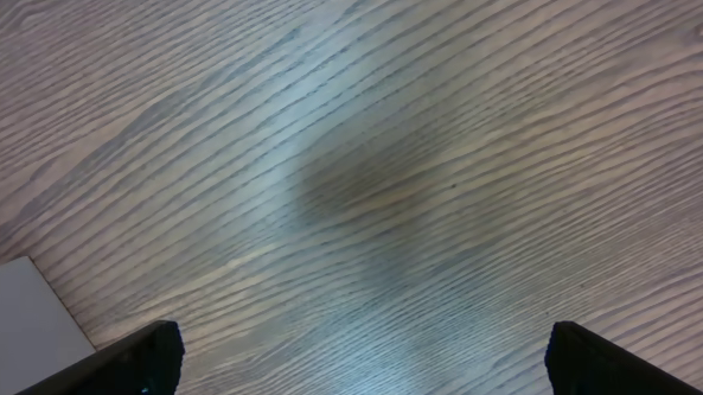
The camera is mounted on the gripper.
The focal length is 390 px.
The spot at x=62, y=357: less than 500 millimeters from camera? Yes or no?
yes
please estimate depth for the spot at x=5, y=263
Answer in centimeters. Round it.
around 27 centimeters
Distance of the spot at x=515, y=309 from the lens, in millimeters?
around 290 millimeters
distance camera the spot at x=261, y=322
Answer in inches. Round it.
around 11 inches
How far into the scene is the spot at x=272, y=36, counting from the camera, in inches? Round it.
around 10 inches
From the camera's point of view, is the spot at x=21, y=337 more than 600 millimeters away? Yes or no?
no
